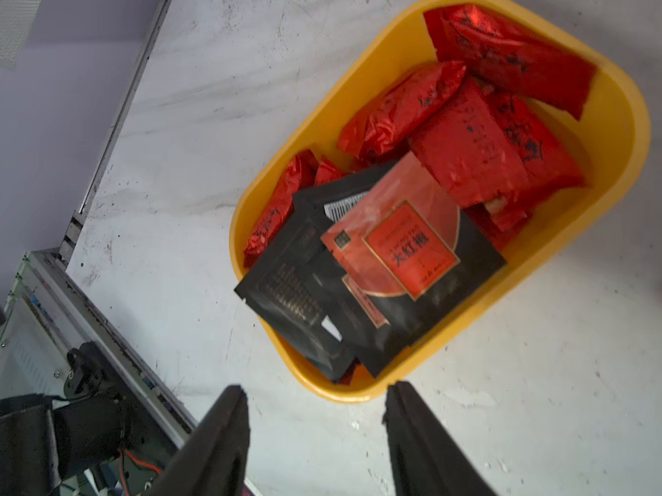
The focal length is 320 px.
> How far to the left or right of where the gripper is pointing is the red sachet at (507,54)? Use a full sentence.
The sideways correction needed to align the end effector with the red sachet at (507,54) is 111 millimetres right.
> in my own camera frame should I move up or down so I'm pointing straight at the red sachet at (507,54)
Use a full sentence.
Per the wrist feed, pointing the jaws at the red sachet at (507,54) needs a move up.
> If the end effector travels 300 millimetres straight along where it's pointed, does it stop short of the red sachet at (507,54)? Answer yes or no.
No
